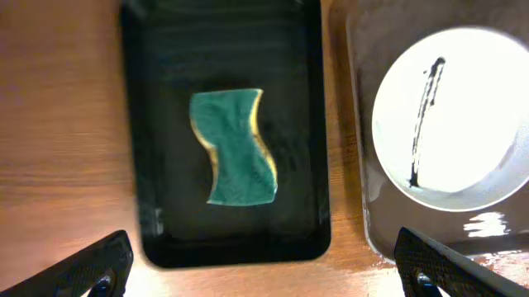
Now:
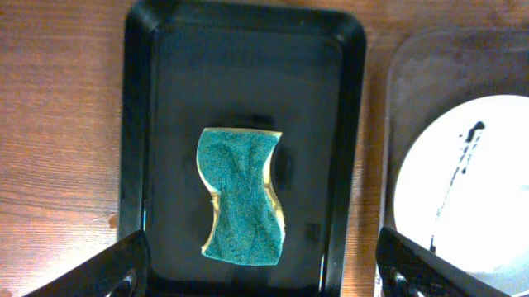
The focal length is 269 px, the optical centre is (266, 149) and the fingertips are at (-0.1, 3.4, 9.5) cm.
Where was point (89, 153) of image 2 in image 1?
[102, 133]
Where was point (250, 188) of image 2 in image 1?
[241, 138]
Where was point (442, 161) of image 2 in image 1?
[410, 96]
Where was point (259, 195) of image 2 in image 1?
[249, 143]
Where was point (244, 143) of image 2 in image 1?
[229, 100]
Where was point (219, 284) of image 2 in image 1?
[226, 227]
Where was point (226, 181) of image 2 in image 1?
[219, 135]
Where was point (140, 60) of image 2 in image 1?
[134, 45]
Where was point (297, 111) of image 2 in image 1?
[270, 69]
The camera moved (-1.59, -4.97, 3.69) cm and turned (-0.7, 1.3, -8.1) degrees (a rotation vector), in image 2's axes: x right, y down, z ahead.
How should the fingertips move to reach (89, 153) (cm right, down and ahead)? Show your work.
Same point in image 1: (102, 133)
Lens distortion: small
Corrected for the turn = (102, 133) rotated by (0.7, -1.3, 8.1) degrees = (98, 106)
Shift in y = 106 - 153 = -47 px
Pixels from centre = 106 - 149 = -43 px
Depth = (focal length * move down - pixels from centre * move ahead) / shift = (269 * (-4.97) - (-43) * 3.69) / (-47) = (-1336.93 - (-158.67)) / (-47) = -1178.26 / (-47) = 25.1 cm
Right of the camera ≈ -16.7 cm
Down from the camera ≈ 0.4 cm
Offset = (right, down, depth) - fingertips = (-16.7, 0.4, 25.1) - (-0.1, 3.4, 9.5) = (-16.6, -3.0, 15.6) cm
Between the fingers? no
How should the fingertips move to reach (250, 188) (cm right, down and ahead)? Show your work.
Same point in image 1: (241, 138)
Lens distortion: small
Corrected for the turn = (241, 138) rotated by (0.7, -1.3, 8.1) degrees = (237, 131)
Shift in y = 131 - 188 = -57 px
Pixels from centre = 131 - 149 = -18 px
Depth = (focal length * move down - pixels from centre * move ahead) / shift = (269 * (-4.97) - (-18) * 3.69) / (-57) = (-1336.93 - (-66.42)) / (-57) = -1270.51 / (-57) = 22.3 cm
Right of the camera = (x - centre x) * depth / focal length = (250 - 266) * 22.3 / 269 = -1.3 cm
Down from the camera = (y - centre y) * depth / focal length = (188 - 149) * 22.3 / 269 = 3.2 cm
Offset = (right, down, depth) - fingertips = (-1.3, 3.2, 22.3) - (-0.1, 3.4, 9.5) = (-1.2, -0.2, 12.8) cm
Between the fingers? no
